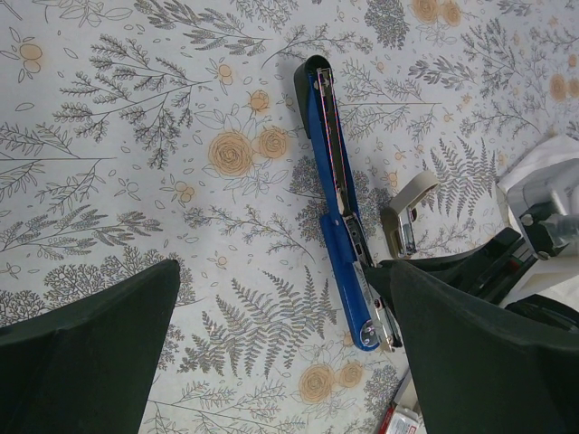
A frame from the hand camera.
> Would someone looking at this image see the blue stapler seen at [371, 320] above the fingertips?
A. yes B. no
B
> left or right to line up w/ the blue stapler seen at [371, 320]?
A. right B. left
A
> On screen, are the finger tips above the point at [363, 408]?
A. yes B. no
A
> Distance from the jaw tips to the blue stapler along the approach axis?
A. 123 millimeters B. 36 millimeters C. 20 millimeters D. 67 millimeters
D
